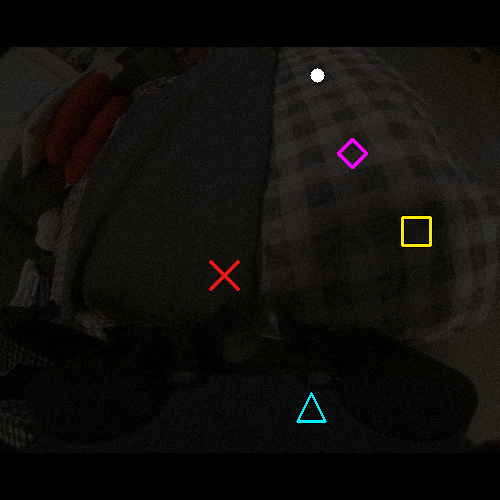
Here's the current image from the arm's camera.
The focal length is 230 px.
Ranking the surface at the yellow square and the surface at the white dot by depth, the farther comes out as the surface at the white dot.
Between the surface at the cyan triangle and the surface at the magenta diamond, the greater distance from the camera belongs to the surface at the magenta diamond.
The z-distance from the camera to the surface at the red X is 13 centimeters.
